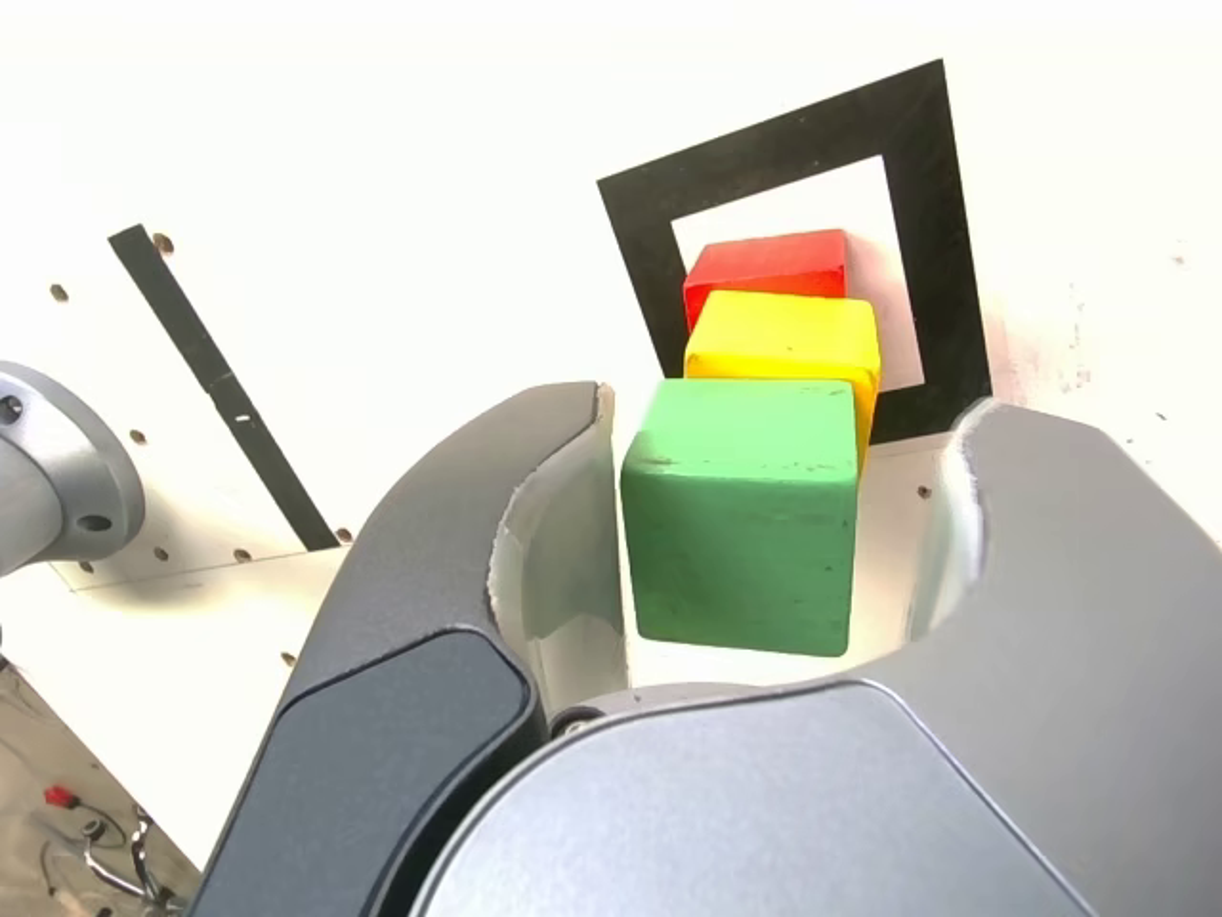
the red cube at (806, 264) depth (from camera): 7 inches.
